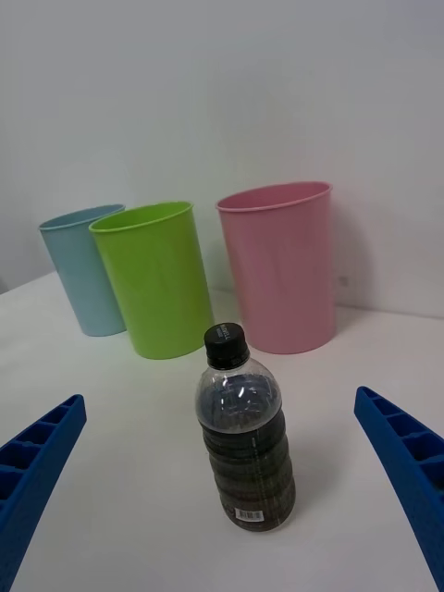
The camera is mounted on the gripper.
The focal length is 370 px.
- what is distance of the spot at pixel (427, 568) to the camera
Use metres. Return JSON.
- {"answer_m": 0.267}
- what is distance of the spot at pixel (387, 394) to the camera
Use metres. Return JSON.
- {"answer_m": 0.433}
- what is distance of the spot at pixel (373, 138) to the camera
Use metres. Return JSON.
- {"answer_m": 0.499}
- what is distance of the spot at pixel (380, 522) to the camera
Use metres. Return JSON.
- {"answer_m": 0.302}
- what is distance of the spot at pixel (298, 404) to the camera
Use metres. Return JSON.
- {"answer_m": 0.445}
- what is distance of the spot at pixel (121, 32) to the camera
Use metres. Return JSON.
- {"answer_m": 0.649}
